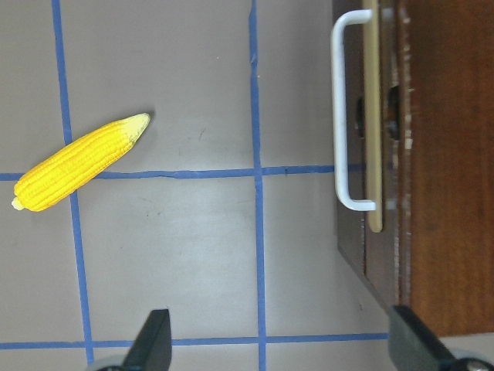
Robot, how far forward along the gripper's axis is the corn at x=81, y=160 from your fingertips?
A) 0.137 m B) 0.269 m C) 0.529 m
=> B
Find: distance between gripper tips and the white loop handle at x=357, y=17.
A) 0.512 m B) 0.244 m C) 0.354 m
=> B
Robot, how far up or down in your own frame do you need to shift to line up with the corn at x=81, y=160?
A) 0.059 m up B) 0.059 m down
=> A
How far to the left or right of where the gripper is pointing is the corn at x=81, y=160?
A) 0.212 m left B) 0.212 m right
=> A
